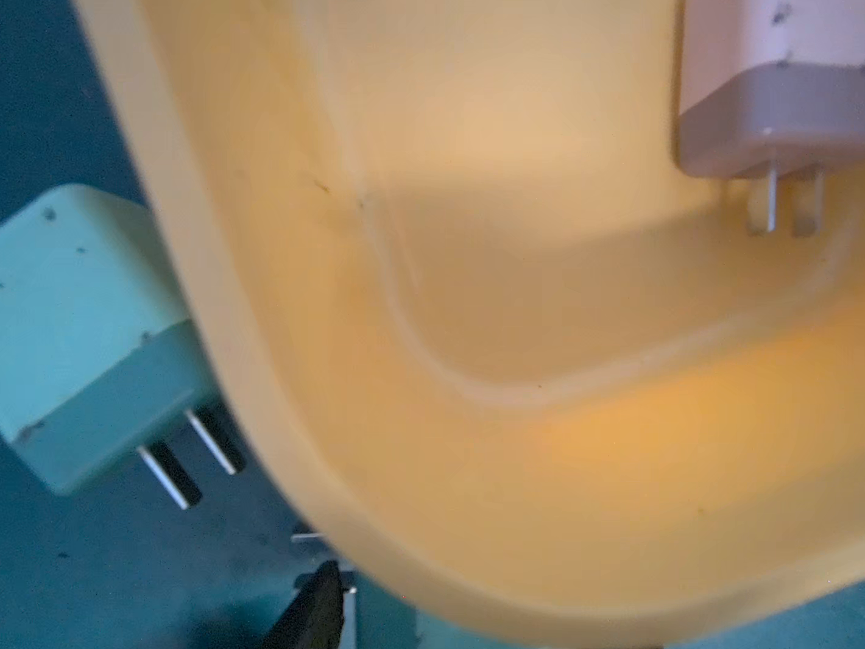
Operator check: the yellow plastic tub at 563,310 left or right of TCP?
=> right
If I'm the end effector, what's the offset to the light teal plug at 52,315 from my fingertips? In centimetres, please. A rough figure will do. Count right and up and forward as positive.
=> -8, 5, 1
I need the approach-axis distance from the fingertips to the yellow plastic tub. In centimetres, please. A rough figure will do.
=> 4
